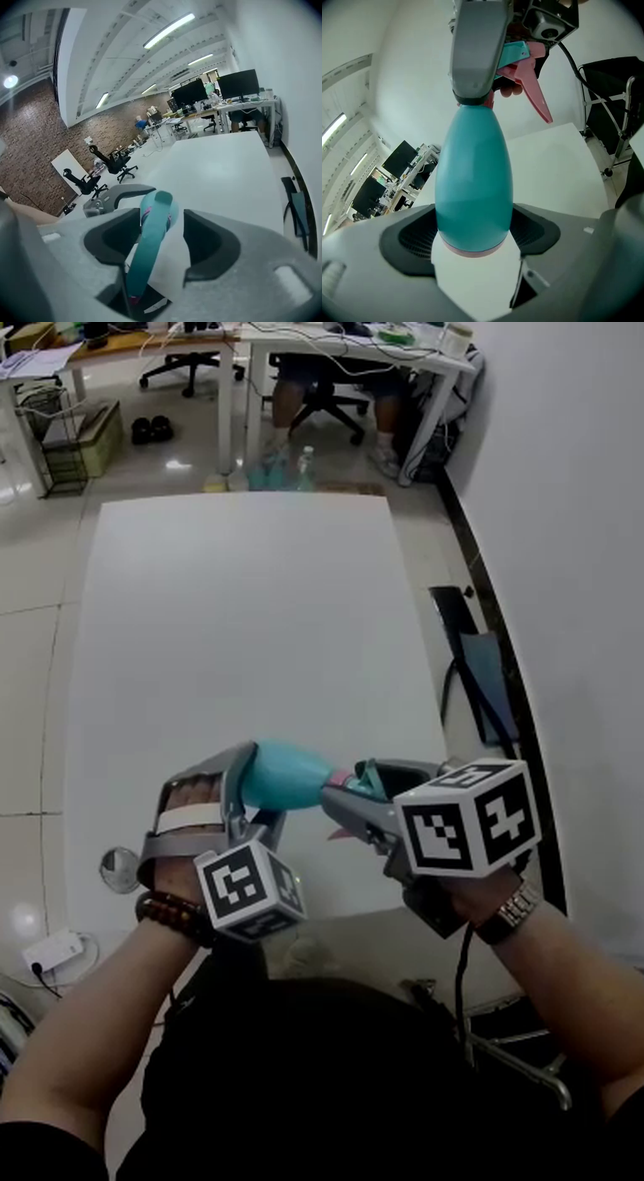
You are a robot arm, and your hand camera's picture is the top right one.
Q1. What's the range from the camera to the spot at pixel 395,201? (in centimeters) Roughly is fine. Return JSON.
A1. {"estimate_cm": 95}

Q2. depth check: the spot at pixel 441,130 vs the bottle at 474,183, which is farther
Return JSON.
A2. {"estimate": "spot at pixel 441,130"}

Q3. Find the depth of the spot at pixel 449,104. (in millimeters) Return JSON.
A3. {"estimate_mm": 977}

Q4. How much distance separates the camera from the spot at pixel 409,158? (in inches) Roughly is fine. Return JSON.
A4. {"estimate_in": 54}

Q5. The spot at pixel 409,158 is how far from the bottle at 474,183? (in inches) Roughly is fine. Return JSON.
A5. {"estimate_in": 71}

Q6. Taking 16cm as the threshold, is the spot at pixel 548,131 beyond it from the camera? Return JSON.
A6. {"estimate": true}

